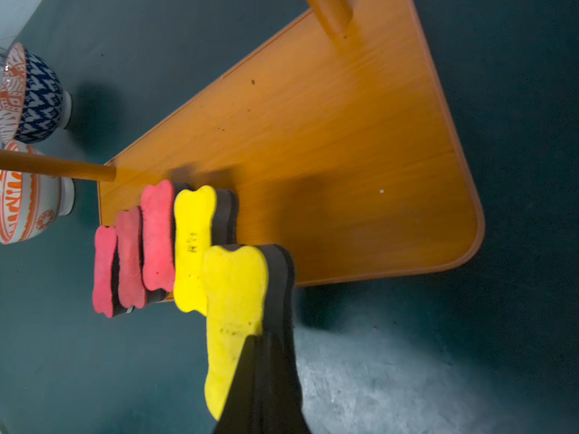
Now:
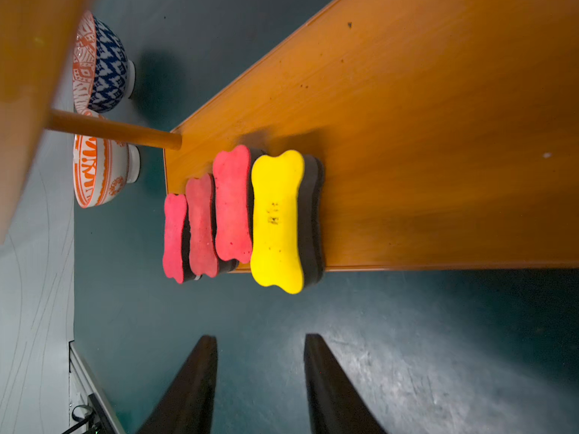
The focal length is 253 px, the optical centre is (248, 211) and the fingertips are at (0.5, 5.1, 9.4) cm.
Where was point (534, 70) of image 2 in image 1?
[372, 127]
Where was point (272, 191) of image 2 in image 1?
[191, 222]
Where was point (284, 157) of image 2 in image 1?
[201, 191]
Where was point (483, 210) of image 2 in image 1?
[346, 233]
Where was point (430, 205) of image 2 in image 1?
[312, 231]
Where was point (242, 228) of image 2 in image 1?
[166, 258]
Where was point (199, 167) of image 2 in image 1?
[133, 199]
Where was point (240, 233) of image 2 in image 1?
[165, 263]
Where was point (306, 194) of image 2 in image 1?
[220, 224]
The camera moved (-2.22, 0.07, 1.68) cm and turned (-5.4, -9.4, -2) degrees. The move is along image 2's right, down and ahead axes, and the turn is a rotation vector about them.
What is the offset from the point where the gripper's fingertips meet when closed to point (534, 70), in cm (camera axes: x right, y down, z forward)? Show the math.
In image 1: (372, 127)
Lens distortion: small
With the camera's turn undone = (372, 127) rotated by (5.4, 9.4, 2) degrees = (439, 95)
Disparity in x = 439 − 534 = -95 px
Pixels from centre = 439 − 248 = 191 px
Depth = (focal length × move right − pixels from centre × move ahead) ÷ disparity = (253 × (-2.22) − 191 × 1.68) ÷ (-95) = (-561.66 − 320.88) ÷ (-95) = -882.54 ÷ (-95) = 9.3 cm
Right of the camera ≈ 10.5 cm
Down from the camera ≈ -4.8 cm
From the fingertips = (right, down, depth) − fingertips = (10.5, -4.8, 9.3) − (0.5, 5.1, 9.4) = (10.0, -9.9, -0.1) cm
Would closing now pinch that exact spot? no
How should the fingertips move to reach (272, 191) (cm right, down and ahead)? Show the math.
In image 1: (191, 222)
Lens distortion: small
With the camera's turn undone = (191, 222) rotated by (5.4, 9.4, 2) degrees = (233, 197)
Disparity in x = 233 − 272 = -39 px
Pixels from centre = 233 − 248 = -15 px
Depth = (focal length × move right − pixels from centre × move ahead) ÷ disparity = (253 × (-2.22) − (-15) × 1.68) ÷ (-39) = (-561.66 − (-25.2)) ÷ (-39) = -536.46 ÷ (-39) = 13.8 cm
Right of the camera = (x − centre x) × depth ÷ focal length = (272 − 248) × 13.8 ÷ 253 = 1.3 cm
Down from the camera = (y − centre y) × depth ÷ focal length = (191 − 211) × 13.8 ÷ 253 = -1.1 cm
From the fingertips = (right, down, depth) − fingertips = (1.3, -1.1, 13.8) − (0.5, 5.1, 9.4) = (0.8, -6.2, 4.4) cm
Would closing now pinch that exact spot? no
